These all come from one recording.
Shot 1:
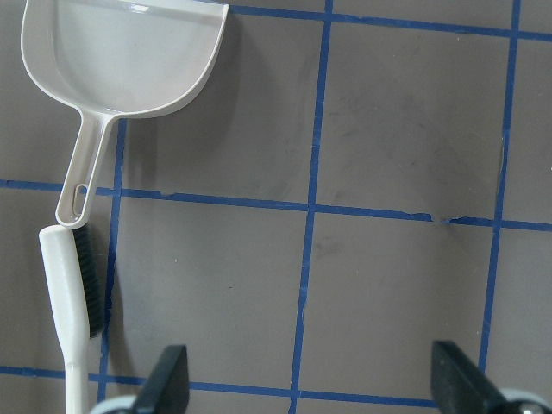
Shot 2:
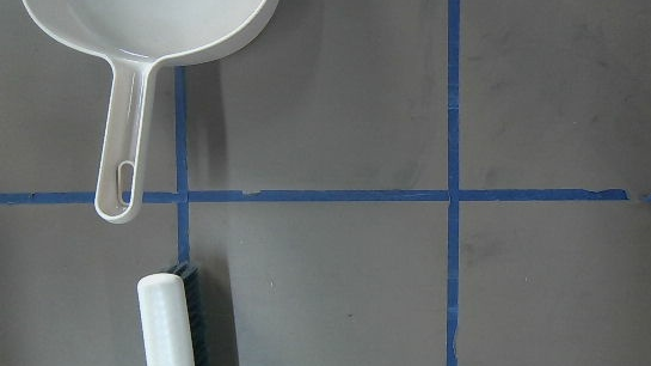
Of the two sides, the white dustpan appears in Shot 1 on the left.
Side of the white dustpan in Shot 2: left.
